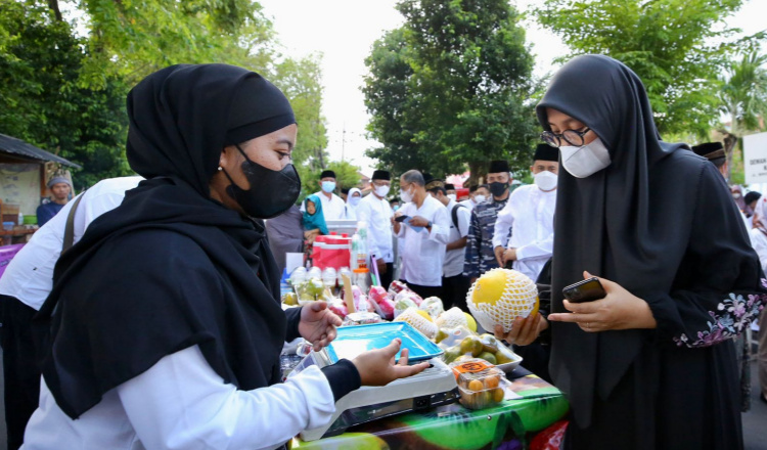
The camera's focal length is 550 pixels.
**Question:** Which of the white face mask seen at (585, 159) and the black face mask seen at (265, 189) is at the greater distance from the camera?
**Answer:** The white face mask, it's more distant.

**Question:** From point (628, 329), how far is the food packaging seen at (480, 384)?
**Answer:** Estimated: 0.317 m.

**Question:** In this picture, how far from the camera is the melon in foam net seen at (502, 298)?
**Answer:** About 1.253 m from the camera.

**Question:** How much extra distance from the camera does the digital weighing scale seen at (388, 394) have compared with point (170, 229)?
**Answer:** My estimate is 0.282 m.

